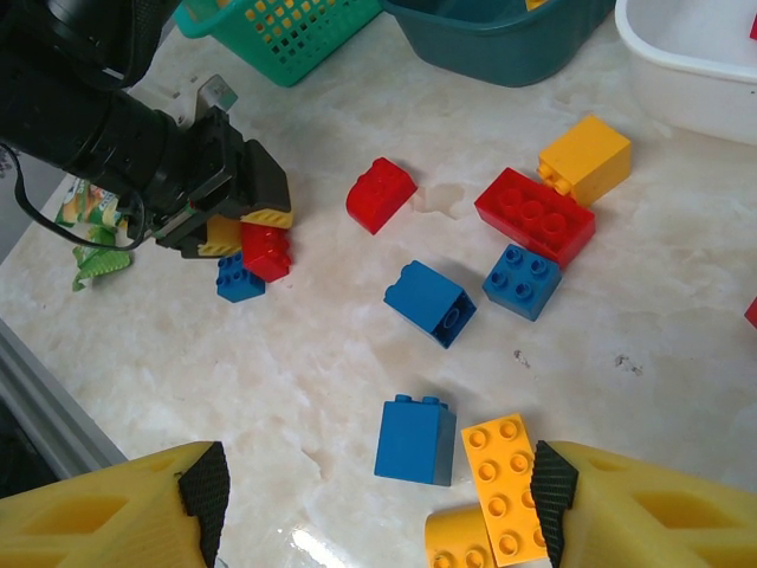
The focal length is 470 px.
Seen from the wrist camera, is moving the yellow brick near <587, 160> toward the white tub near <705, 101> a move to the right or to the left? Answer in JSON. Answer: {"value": "right"}
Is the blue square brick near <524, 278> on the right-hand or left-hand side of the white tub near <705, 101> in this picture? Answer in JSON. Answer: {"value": "left"}
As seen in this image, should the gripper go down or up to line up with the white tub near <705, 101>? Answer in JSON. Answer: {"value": "up"}
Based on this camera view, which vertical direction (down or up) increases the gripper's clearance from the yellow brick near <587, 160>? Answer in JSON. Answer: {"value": "down"}
